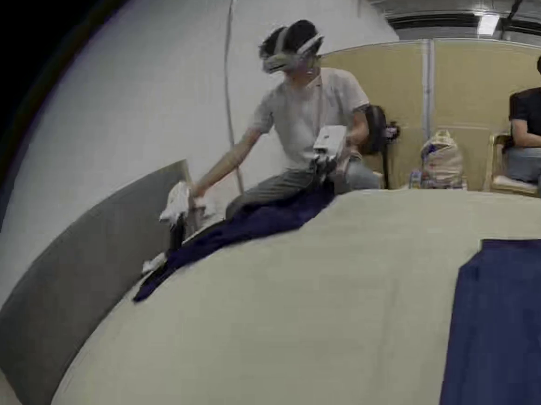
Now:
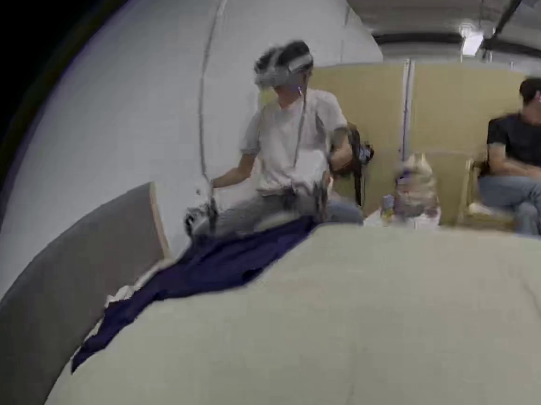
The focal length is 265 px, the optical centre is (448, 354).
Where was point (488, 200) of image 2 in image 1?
[513, 173]
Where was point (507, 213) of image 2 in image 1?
[531, 186]
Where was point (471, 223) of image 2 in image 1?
[497, 191]
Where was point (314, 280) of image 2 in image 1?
[354, 223]
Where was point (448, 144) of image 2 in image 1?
[472, 122]
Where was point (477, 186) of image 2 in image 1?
[502, 159]
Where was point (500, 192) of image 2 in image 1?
[524, 164]
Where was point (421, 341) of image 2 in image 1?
[456, 256]
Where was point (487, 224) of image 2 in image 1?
[513, 192]
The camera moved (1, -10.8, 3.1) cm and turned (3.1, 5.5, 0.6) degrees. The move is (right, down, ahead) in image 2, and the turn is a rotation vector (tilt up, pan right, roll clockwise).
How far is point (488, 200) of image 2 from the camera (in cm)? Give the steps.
In image 1: (513, 173)
Lens distortion: too large to triangulate
Depth by eye: about 122.9 cm
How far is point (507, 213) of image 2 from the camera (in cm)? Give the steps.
In image 1: (531, 186)
Lens distortion: too large to triangulate
Depth by eye: about 118.5 cm
